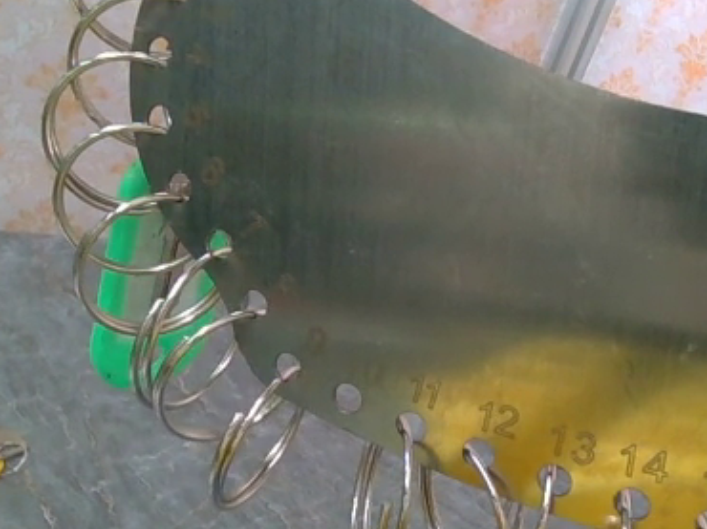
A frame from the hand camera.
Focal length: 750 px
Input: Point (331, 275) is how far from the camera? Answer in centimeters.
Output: 11.2 centimeters
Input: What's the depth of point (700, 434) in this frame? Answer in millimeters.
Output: 96 millimeters
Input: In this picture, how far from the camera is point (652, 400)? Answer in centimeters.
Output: 9.8 centimeters
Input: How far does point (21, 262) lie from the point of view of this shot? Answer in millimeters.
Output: 549 millimeters
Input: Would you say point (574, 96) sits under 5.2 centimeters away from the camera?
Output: no
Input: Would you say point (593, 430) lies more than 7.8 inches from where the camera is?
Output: no
